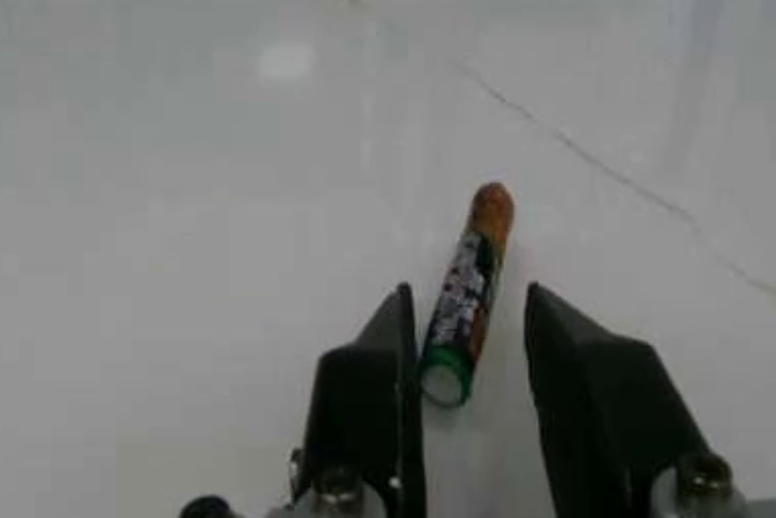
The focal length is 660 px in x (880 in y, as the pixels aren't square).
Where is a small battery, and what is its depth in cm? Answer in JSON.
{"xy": [468, 293], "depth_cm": 12.9}
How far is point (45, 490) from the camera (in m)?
0.11
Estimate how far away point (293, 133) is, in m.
0.17
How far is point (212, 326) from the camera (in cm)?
12.9
